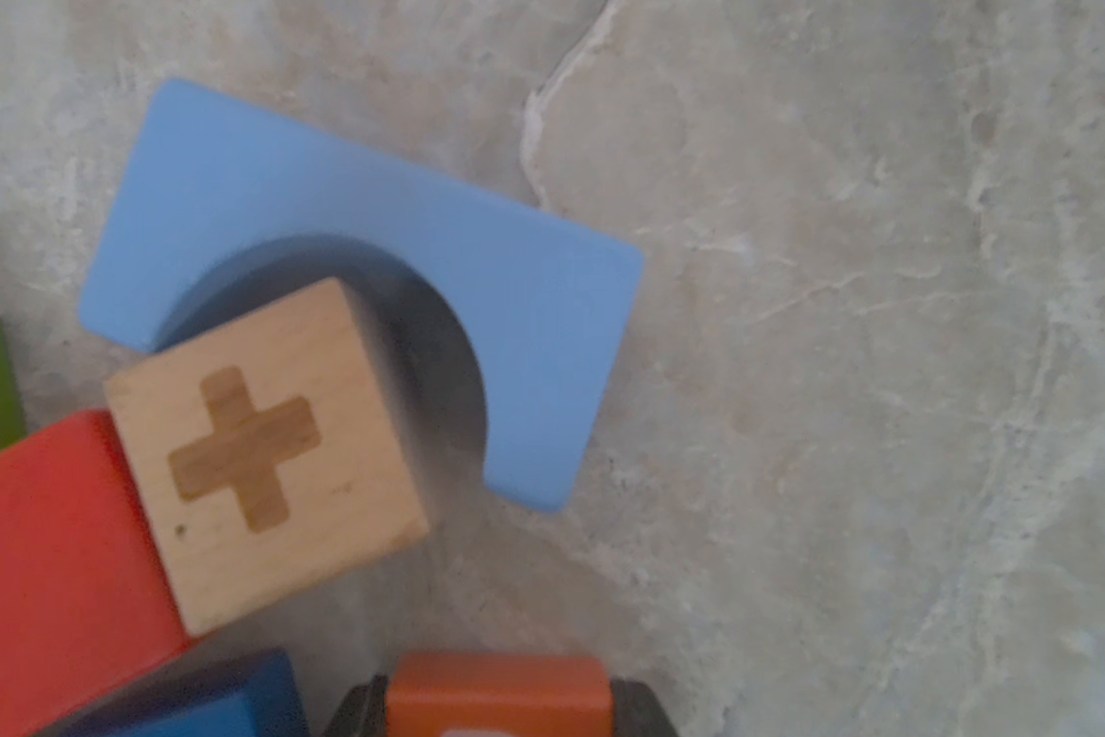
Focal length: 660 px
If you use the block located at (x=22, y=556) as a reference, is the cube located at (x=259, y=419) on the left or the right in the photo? right
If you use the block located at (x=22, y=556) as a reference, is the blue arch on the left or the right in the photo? right
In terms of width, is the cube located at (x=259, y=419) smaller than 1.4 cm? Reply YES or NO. NO
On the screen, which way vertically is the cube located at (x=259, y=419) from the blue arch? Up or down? down
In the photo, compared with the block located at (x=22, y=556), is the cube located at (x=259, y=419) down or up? up
